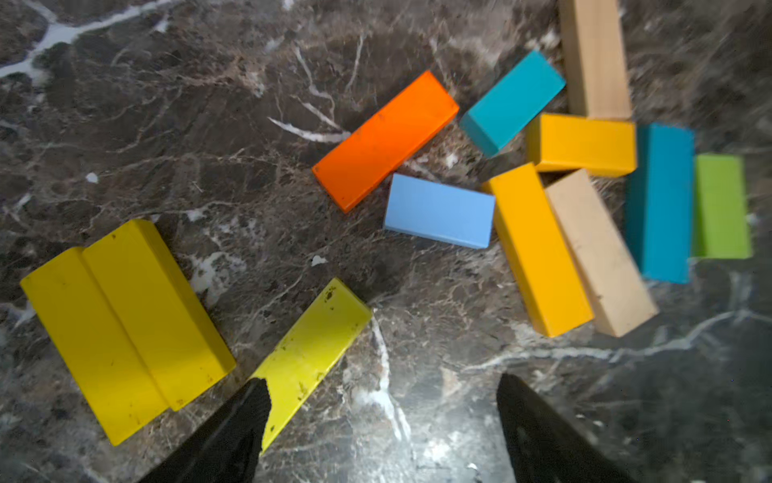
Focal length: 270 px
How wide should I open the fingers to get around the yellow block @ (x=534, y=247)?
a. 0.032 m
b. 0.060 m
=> a
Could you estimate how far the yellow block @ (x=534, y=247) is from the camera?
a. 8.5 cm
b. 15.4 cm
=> b
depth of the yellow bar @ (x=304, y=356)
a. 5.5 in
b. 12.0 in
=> a
